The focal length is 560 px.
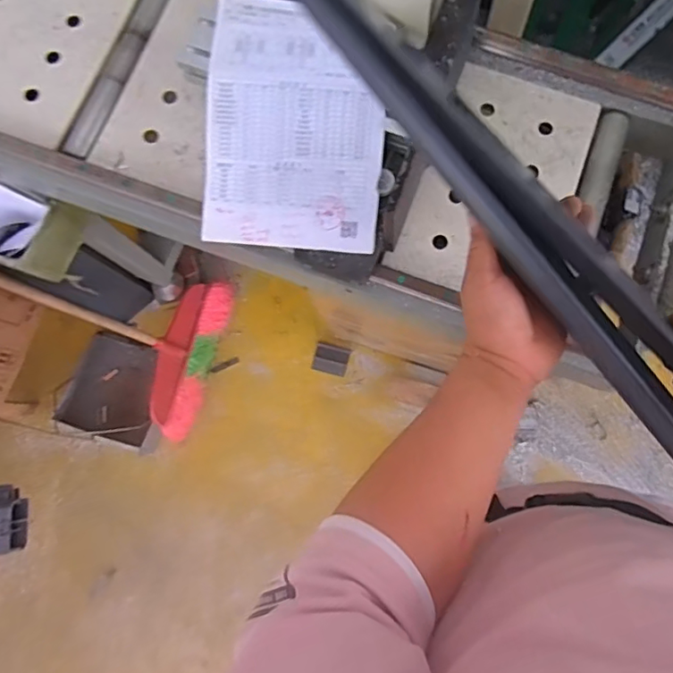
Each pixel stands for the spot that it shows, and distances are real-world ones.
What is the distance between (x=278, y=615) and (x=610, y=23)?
1.38m

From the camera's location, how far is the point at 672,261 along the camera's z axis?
2.137 ft

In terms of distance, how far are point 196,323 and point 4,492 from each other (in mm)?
588

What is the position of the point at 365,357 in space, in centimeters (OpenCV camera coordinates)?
(8.4, 5.6, 145.9)

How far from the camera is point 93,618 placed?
56.36 inches

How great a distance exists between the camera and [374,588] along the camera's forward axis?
0.34m

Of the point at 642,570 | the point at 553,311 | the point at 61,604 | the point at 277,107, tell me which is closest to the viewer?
the point at 642,570

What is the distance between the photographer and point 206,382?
1.48 metres

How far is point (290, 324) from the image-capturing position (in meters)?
1.49

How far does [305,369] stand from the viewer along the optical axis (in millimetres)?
1477

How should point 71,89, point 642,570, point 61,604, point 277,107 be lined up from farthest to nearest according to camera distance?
point 61,604 → point 71,89 → point 277,107 → point 642,570

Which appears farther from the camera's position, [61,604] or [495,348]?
[61,604]

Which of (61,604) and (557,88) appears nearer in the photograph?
(557,88)

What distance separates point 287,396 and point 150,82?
34.88 inches

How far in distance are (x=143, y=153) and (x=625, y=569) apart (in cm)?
70.6

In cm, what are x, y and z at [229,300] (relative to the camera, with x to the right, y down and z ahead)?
(-26.8, -9.4, 148.0)

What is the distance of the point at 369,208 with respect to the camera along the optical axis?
0.64 metres

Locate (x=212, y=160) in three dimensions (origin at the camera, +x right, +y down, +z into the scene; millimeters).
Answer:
(-142, -209, 673)

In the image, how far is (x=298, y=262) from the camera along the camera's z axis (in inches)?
26.25

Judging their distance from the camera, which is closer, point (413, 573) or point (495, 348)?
point (413, 573)

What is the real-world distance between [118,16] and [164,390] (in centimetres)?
82.1

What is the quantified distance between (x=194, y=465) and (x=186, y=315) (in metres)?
0.39

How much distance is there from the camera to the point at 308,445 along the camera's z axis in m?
1.49
